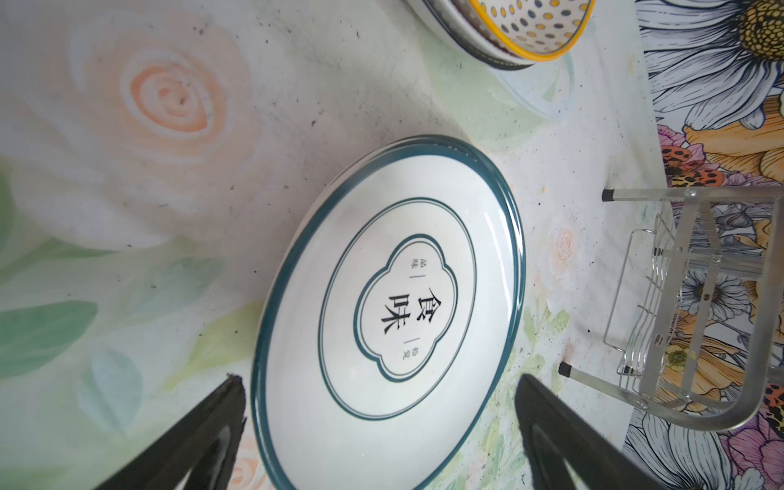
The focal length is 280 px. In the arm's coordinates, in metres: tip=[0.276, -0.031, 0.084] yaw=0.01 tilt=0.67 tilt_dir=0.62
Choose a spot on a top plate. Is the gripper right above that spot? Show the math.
Top plate: pixel (390, 319)
Going straight down, the gripper lands at: (329, 342)
Offset right in the picture ≈ 0.039 m
Offset up in the picture ≈ 0.000 m
Picture right, in the arm's axes = (cos(yaw), sin(yaw)) = (cos(0.01), sin(0.01)) = (1.000, 0.010)
Picture up, in the arm's axes = (-sin(yaw), cos(yaw)) = (-0.010, 1.000)
Move = offset right × picture right + offset up × picture up = 0.039 × (1.000, 0.010) + 0.000 × (-0.010, 1.000) = (0.039, 0.000) m
Target = tip + move = (0.276, -0.031) + (0.039, 0.000) = (0.315, -0.031) m
Distance to move = √(0.039² + 0.000²) = 0.039 m
Lined up (within 0.02 m)? 0.039 ≥ 0.02, so no
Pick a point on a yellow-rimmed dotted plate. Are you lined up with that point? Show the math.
Yellow-rimmed dotted plate: pixel (537, 27)
Going straight down, the gripper lands at: (329, 342)
Offset right in the picture ≈ 0.147 m
Offset up in the picture ≈ 0.171 m
Picture right, in the arm's axes = (cos(yaw), sin(yaw)) = (cos(0.01), sin(0.01)) = (1.000, 0.010)
Picture up, in the arm's axes = (-sin(yaw), cos(yaw)) = (-0.010, 1.000)
Move = offset right × picture right + offset up × picture up = 0.147 × (1.000, 0.010) + 0.171 × (-0.010, 1.000) = (0.145, 0.172) m
Target = tip + move = (0.276, -0.031) + (0.145, 0.172) = (0.421, 0.141) m
Distance to move = √(0.145² + 0.172²) = 0.225 m
Lined up (within 0.02 m)? 0.225 ≥ 0.02, so no
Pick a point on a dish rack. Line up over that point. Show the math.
Dish rack: pixel (641, 388)
Going straight down, the gripper lands at: (329, 342)
Offset right in the picture ≈ 0.351 m
Offset up in the picture ≈ -0.130 m
Picture right, in the arm's axes = (cos(yaw), sin(yaw)) = (cos(0.01), sin(0.01)) = (1.000, 0.010)
Picture up, in the arm's axes = (-sin(yaw), cos(yaw)) = (-0.010, 1.000)
Move = offset right × picture right + offset up × picture up = 0.351 × (1.000, 0.010) + (-0.130) × (-0.010, 1.000) = (0.352, -0.126) m
Target = tip + move = (0.276, -0.031) + (0.352, -0.126) = (0.628, -0.157) m
Distance to move = √(0.352² + (-0.126)²) = 0.374 m
Lined up already (within 0.02 m)? 0.374 ≥ 0.02, so no
